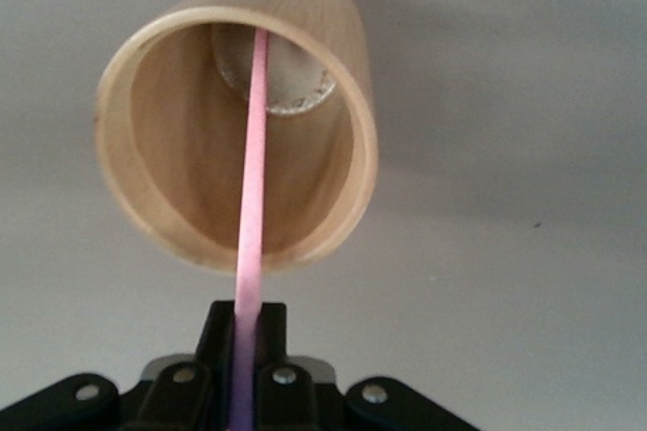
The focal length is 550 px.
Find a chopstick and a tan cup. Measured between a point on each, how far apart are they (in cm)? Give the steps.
Chopstick: pixel (253, 180), depth ~ 17.3 cm
Tan cup: pixel (173, 152), depth ~ 18.7 cm
Offset in the image plane ~ 3.0 cm
Depth offset = 18.7 - 17.3 = 1.4 cm
Straight-line distance = sqrt(offset in the image plane**2 + depth offset**2) = sqrt(3.0**2 + 1.4**2) = 3.3 cm
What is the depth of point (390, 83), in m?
0.268
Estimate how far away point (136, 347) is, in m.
0.361
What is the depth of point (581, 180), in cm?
27.9
